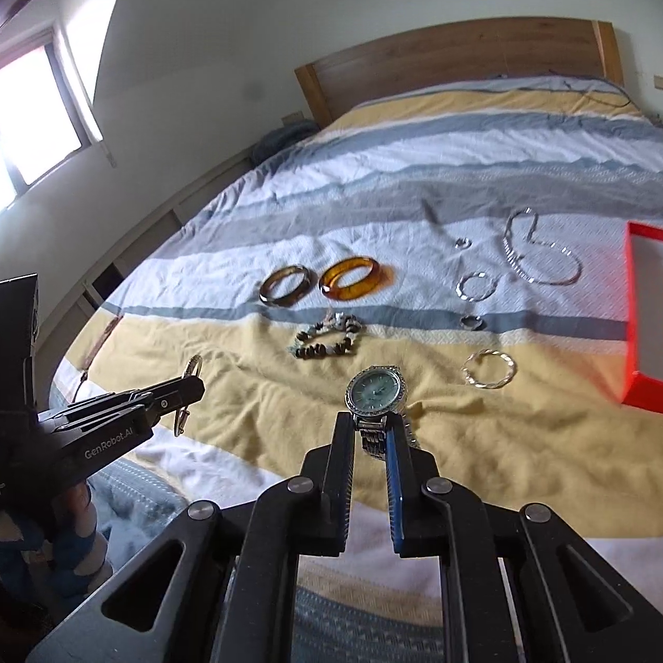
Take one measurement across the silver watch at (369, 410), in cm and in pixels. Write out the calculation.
Real size ≈ 3.2 cm
Endpoints: (360, 434), (387, 366)
Size in the image = √((387 - 360)² + (434 - 366)²) = 73 px
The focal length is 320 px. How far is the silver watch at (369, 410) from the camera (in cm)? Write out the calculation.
Depth = focal length × real size / size in the image = 320 × 3.2 / 73 = 14.0 cm
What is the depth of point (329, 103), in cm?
155.9
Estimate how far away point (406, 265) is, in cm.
36.2
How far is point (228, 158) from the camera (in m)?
1.627
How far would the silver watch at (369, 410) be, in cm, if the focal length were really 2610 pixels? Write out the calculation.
Depth = focal length × real size / size in the image = 2610 × 3.2 / 73 = 114.4 cm
